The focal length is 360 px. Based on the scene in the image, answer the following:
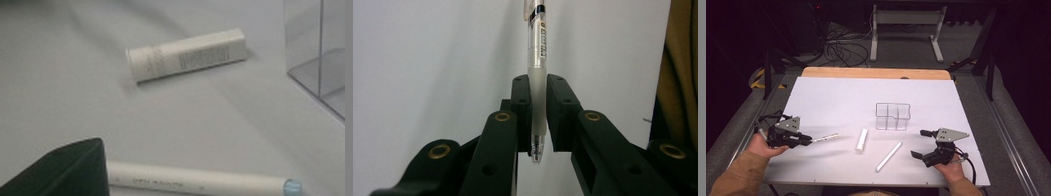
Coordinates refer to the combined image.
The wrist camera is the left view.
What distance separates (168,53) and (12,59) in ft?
0.56

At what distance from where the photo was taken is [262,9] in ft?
1.15

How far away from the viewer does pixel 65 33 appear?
1.285 feet

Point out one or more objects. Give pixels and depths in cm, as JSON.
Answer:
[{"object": "short white tube", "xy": [188, 55], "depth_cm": 27.4}, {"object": "long white marker", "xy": [208, 181], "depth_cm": 17.7}]

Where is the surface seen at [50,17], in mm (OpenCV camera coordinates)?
(-130, -87, 436)

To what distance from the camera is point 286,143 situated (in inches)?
7.85

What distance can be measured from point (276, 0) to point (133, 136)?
21.9cm

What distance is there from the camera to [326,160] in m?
0.18

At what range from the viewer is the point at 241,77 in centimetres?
26.3

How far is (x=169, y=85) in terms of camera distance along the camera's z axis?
0.28 m

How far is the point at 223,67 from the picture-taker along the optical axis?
0.916ft

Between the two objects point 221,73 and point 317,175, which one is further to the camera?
point 221,73

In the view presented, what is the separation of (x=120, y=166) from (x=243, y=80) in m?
0.11

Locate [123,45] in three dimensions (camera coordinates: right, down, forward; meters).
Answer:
(-0.042, -0.046, 0.344)

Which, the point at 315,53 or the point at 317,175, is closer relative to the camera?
the point at 317,175

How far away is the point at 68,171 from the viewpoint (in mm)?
72

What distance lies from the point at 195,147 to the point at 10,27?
0.30m

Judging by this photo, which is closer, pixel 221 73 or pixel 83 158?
pixel 83 158
